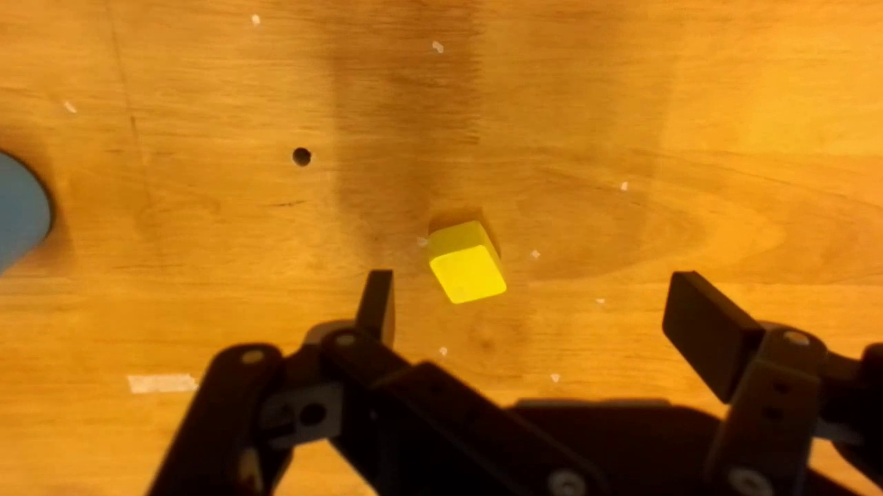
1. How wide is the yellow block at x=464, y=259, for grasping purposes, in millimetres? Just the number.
33
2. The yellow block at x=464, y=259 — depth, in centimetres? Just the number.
24.8
